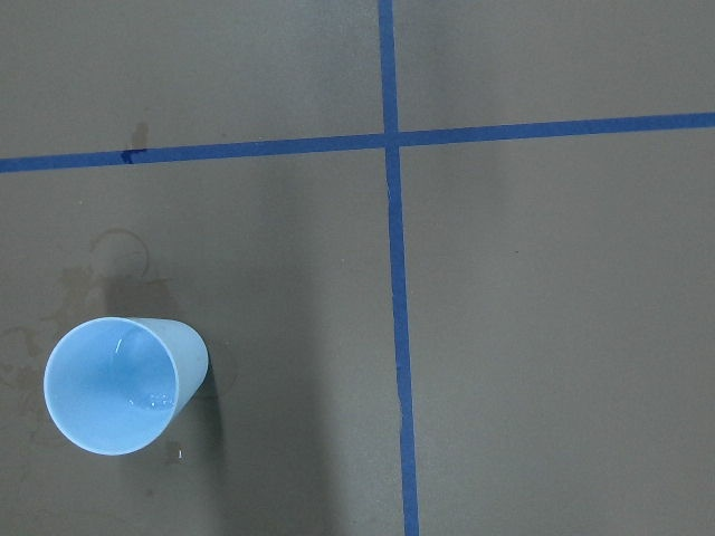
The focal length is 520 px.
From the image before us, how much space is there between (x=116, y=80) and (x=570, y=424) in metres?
0.402

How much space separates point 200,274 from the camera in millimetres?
367

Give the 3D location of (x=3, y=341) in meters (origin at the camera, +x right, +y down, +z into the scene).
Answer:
(-0.257, 0.055, 0.373)

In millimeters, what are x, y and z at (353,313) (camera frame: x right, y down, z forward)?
(-3, 33, 363)

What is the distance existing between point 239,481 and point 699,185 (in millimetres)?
383

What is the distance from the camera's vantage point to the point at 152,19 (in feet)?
1.203

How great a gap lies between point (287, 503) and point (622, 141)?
0.345 metres

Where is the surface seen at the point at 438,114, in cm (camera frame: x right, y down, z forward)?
(5.6, -10.6, 36.0)

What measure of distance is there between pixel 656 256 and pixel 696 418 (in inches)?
4.56

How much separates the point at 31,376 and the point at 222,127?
0.228 meters

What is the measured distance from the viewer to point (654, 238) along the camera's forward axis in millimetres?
355

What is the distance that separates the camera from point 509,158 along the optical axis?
1.175 ft

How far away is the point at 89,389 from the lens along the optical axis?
319 mm

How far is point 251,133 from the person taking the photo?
0.365m

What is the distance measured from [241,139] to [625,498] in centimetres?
36.8

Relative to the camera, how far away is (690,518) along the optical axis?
1.168 feet

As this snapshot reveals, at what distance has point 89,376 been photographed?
12.61 inches

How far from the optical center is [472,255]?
0.360 metres
